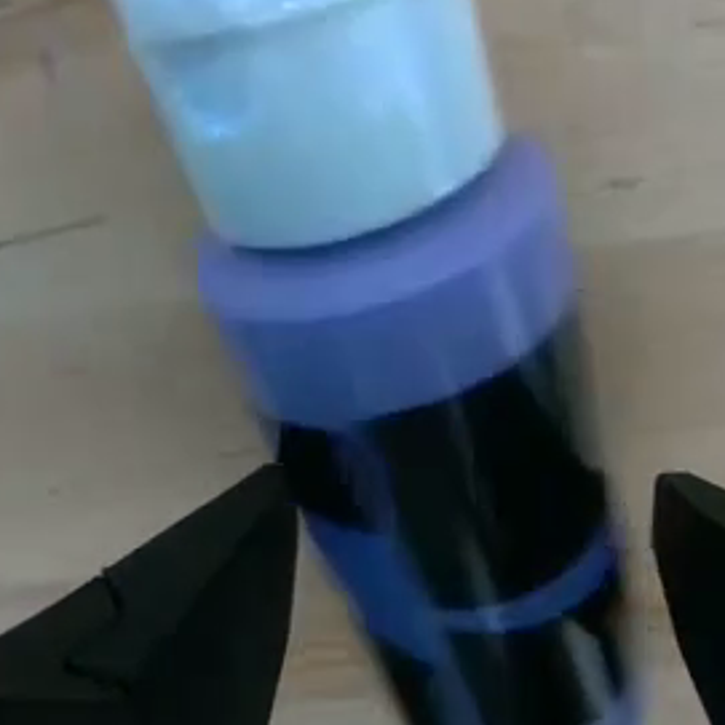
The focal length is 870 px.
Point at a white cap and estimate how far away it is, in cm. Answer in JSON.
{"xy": [314, 52], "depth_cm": 6.7}
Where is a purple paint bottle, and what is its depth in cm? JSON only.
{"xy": [432, 437], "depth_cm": 7.9}
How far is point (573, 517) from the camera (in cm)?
9.0
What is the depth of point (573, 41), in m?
0.087
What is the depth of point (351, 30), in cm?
6.7
